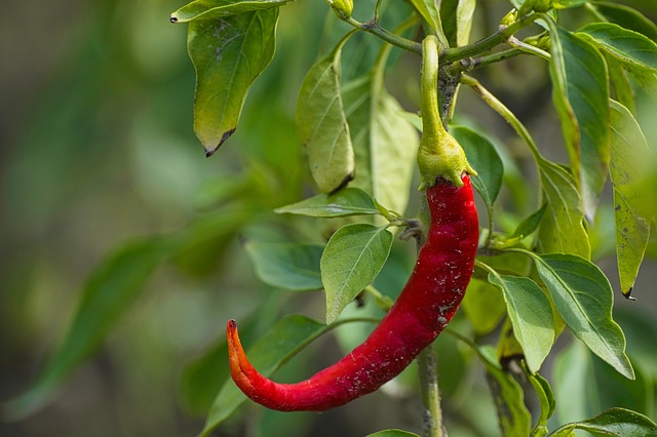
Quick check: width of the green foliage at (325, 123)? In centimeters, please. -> 1.7
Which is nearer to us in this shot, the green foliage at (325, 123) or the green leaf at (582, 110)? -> green leaf
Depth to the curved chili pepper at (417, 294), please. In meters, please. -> 0.448
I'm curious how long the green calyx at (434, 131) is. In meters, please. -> 0.042
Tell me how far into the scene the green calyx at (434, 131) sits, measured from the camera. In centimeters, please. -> 42.5
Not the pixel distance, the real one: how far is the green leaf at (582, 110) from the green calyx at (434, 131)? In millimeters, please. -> 44
